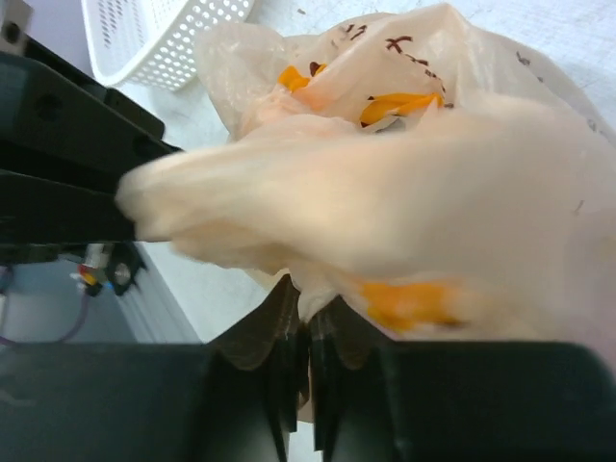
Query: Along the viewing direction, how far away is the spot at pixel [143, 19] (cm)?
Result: 56.2 centimetres from the camera.
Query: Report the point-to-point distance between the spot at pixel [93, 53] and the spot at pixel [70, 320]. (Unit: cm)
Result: My estimate is 41.1 centimetres.
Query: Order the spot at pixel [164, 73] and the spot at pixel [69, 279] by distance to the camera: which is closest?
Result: I'd say the spot at pixel [164, 73].
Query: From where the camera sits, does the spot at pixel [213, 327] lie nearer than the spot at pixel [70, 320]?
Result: Yep
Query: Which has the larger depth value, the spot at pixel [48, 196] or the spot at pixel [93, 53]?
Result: The spot at pixel [93, 53] is the farther one.
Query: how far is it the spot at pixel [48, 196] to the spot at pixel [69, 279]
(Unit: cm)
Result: About 61.8 centimetres, straight-line.
